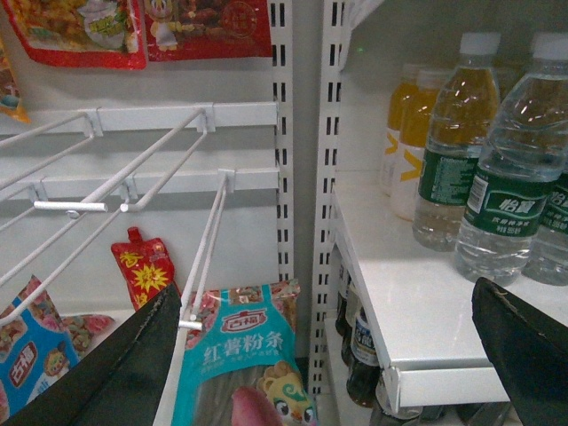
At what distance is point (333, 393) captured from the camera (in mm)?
618

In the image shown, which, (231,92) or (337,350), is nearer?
(231,92)

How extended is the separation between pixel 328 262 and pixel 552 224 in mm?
385

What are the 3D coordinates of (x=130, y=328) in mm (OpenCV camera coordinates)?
(-36, 24, 79)

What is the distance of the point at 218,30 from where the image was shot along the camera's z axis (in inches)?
16.09

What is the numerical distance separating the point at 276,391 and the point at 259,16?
1.543 feet

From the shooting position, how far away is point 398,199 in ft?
1.57

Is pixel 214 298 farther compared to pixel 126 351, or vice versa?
pixel 214 298

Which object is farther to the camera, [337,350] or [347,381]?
[337,350]

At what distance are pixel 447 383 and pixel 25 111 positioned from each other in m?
0.55

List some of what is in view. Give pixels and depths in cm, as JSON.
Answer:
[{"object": "teal snack packet", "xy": [235, 356], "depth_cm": 54.0}]

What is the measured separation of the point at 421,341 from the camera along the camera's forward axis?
0.30m

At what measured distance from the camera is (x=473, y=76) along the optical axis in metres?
0.34

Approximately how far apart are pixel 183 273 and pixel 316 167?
308 mm

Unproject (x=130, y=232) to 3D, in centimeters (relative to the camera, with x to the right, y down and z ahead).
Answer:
(-26.6, 1.7, 58.6)

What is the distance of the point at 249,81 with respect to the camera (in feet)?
1.62

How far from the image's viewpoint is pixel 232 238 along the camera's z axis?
629 millimetres

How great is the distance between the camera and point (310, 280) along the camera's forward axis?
71.7 centimetres
